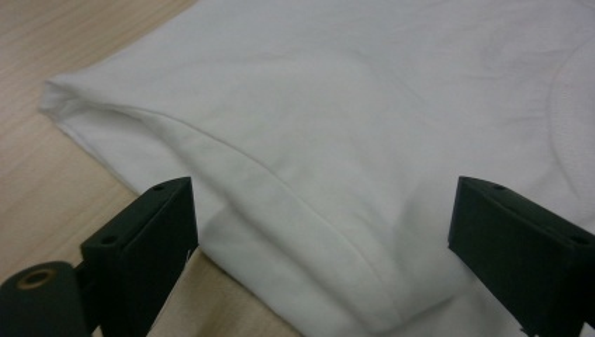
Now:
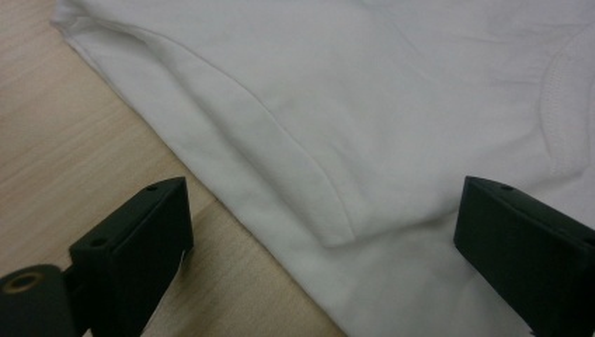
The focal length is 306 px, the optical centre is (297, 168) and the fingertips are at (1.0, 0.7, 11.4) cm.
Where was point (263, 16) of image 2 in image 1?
[260, 79]
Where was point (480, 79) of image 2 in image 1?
[487, 119]
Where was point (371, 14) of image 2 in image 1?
[369, 66]
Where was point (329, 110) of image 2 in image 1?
[344, 170]
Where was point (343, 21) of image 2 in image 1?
[341, 76]
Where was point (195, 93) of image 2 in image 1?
[205, 172]
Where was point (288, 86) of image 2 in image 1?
[299, 152]
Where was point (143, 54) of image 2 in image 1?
[140, 131]
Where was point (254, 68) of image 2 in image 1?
[261, 137]
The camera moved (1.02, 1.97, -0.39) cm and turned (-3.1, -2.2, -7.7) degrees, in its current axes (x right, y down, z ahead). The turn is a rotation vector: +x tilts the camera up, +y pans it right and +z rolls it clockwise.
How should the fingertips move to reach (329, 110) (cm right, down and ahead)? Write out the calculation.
Match in image 1: (344, 170)
Lens distortion: small
With the camera's turn undone = (344, 170) rotated by (3.1, 2.2, 7.7) degrees = (357, 161)
Shift in y = 161 - 110 = 51 px
Pixels from centre = 161 - 168 = -7 px
Depth = (focal length * move down - pixels from centre * move ahead) / shift = (306 * 1.97 - (-7) * (-0.39)) / 51 = (602.82 - 2.73) / 51 = 600.09 / 51 = 11.8 cm
Right of the camera = (x - centre x) * depth / focal length = (329 - 297) * 11.8 / 306 = 1.2 cm
Down from the camera = (y - centre y) * depth / focal length = (110 - 168) * 11.8 / 306 = -2.2 cm
From the fingertips = (right, down, depth) - fingertips = (1.2, -2.2, 11.8) - (1.0, 0.7, 11.4) = (0.2, -2.9, 0.4) cm
Would the fingertips close on that exact spot? no
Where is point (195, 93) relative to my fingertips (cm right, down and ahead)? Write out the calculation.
Match in image 1: (205, 172)
Lens distortion: small
With the camera's turn undone = (205, 172) rotated by (3.1, 2.2, 7.7) degrees = (219, 144)
Shift in y = 144 - 93 = 51 px
Pixels from centre = 144 - 168 = -24 px
Depth = (focal length * move down - pixels from centre * move ahead) / shift = (306 * 1.97 - (-24) * (-0.39)) / 51 = (602.82 - 9.36) / 51 = 593.46 / 51 = 11.6 cm
Right of the camera = (x - centre x) * depth / focal length = (195 - 297) * 11.6 / 306 = -3.9 cm
Down from the camera = (y - centre y) * depth / focal length = (93 - 168) * 11.6 / 306 = -2.8 cm
From the fingertips = (right, down, depth) - fingertips = (-3.9, -2.8, 11.6) - (1.0, 0.7, 11.4) = (-4.9, -3.5, 0.2) cm
Would the fingertips close on that exact spot? no
